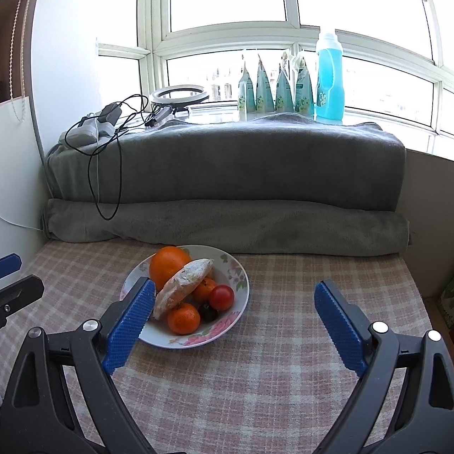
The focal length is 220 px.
shallower of the wrapped roll @ (184, 285) and the checked bench @ (268, 388):
The checked bench.
the cherry tomato @ (221, 297) measured width:
1.2 in.
distance from camera to the cherry tomato @ (221, 297):
10.0 in.
the floral plate @ (229, 323) z distance from camera:
9.2 in.
